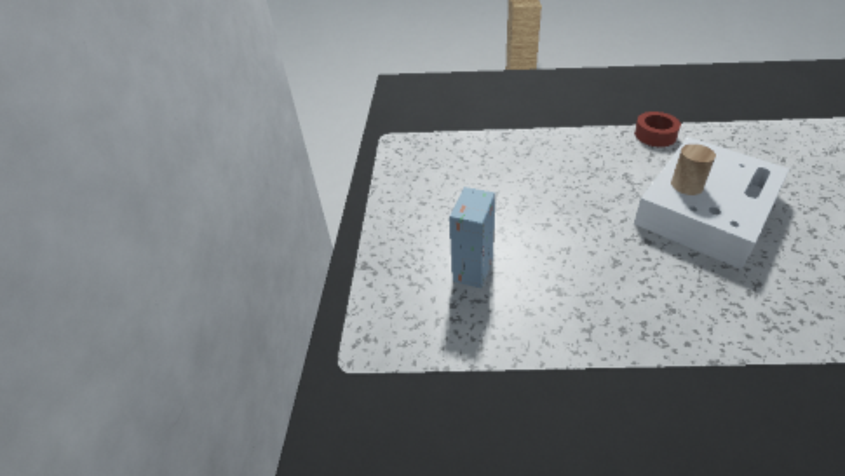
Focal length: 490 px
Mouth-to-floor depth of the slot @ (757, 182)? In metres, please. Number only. 0.022
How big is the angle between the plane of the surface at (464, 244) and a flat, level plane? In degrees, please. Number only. 90
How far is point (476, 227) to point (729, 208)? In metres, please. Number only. 0.238
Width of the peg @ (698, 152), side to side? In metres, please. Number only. 0.029
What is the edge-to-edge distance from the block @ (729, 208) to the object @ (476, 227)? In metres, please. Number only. 0.143
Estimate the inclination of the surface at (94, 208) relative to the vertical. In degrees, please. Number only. 0
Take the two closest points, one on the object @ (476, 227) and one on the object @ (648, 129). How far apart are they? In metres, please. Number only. 0.255
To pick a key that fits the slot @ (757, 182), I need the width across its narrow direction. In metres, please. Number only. 0.012
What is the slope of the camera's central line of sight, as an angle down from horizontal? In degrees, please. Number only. 45
